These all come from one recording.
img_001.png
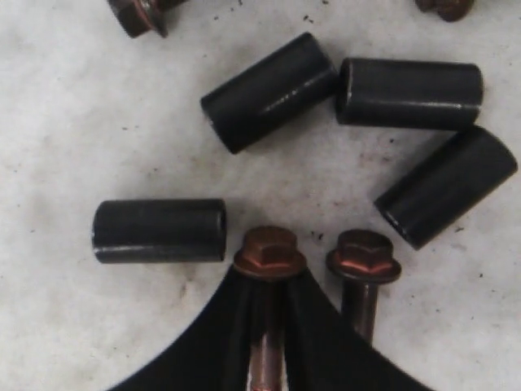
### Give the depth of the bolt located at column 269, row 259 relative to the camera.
~10.5 centimetres

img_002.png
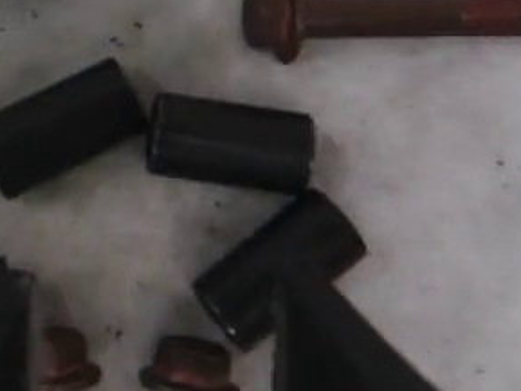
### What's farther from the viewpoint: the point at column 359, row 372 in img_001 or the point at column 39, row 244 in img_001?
The point at column 39, row 244 in img_001

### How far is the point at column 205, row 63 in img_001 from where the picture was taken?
~11.4 centimetres

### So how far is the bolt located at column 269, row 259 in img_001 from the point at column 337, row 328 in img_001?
~3.0 centimetres

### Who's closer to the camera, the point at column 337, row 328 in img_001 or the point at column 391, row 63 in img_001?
The point at column 337, row 328 in img_001

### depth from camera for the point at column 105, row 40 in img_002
~19.5 centimetres

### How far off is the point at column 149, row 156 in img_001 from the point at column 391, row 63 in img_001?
~7.2 centimetres

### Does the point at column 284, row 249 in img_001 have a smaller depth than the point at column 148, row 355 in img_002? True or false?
True

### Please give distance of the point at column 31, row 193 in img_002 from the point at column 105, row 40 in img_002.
~3.8 centimetres

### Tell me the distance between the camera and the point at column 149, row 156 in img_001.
~11.9 centimetres

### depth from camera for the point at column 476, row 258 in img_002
~21.2 centimetres

